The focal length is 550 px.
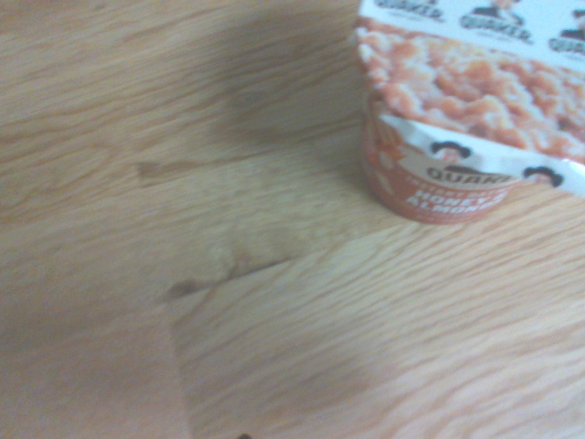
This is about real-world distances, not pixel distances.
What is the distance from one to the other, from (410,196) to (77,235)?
0.454 ft

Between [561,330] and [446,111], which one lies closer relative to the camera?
[446,111]

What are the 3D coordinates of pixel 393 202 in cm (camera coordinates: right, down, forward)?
(4.0, -0.5, 22.1)

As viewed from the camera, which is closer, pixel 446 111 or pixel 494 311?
pixel 446 111

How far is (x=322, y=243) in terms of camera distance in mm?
232

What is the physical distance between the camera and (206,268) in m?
0.23

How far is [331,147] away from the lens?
9.82 inches

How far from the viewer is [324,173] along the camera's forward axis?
0.24 m

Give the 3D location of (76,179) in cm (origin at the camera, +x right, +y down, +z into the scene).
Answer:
(-9.5, -1.5, 24.4)

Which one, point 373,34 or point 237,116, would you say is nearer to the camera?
point 373,34

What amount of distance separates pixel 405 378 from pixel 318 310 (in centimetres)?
4.1

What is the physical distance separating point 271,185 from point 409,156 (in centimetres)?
8.2

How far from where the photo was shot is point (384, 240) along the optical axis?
0.761 feet

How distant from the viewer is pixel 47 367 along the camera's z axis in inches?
8.44

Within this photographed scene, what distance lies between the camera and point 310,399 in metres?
0.21

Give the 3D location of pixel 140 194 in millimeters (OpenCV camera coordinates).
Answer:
(-67, -9, 241)

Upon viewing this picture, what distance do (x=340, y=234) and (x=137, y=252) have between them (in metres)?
0.09

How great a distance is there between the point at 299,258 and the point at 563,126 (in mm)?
114

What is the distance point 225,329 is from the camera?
219 mm

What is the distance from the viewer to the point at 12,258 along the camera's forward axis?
0.757ft

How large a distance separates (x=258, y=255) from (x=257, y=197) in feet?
0.09
